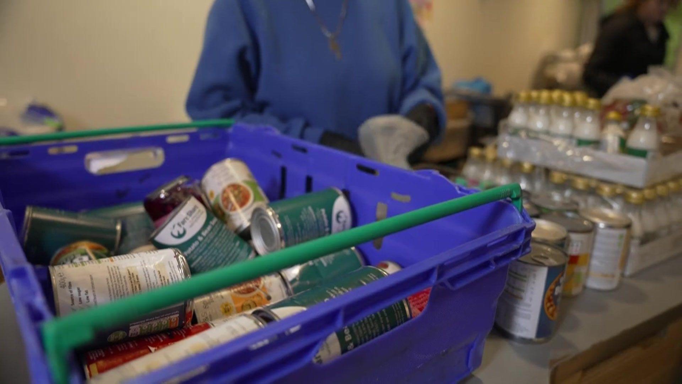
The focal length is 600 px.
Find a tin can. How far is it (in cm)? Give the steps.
Location: (351, 331)
Edge pixels: (254, 313), (411, 314)
Size in the image = √((411 − 254)² + (314 − 313)²) = 157 px
Physical size ≈ 10.0 cm
Distance = focal length × physical size / size in the image = 600 × 10.0 / 157 = 38.2 cm
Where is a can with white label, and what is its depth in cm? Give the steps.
Location: (183, 349)
Edge pixels: (90, 382), (259, 319)
Size in the image = √((259 − 90)² + (382 − 319)²) = 180 px
Physical size ≈ 10.5 cm
Distance = focal length × physical size / size in the image = 600 × 10.5 / 180 = 35.0 cm
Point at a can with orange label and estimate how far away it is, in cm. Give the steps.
Location: (241, 298)
Edge pixels: (194, 312), (287, 284)
Size in the image = √((287 − 194)² + (312 − 284)²) = 97 px
Physical size ≈ 7.5 cm
Distance = focal length × physical size / size in the image = 600 × 7.5 / 97 = 46.4 cm
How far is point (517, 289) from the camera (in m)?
0.488
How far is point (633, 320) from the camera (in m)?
0.546
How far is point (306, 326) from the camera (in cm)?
32.8
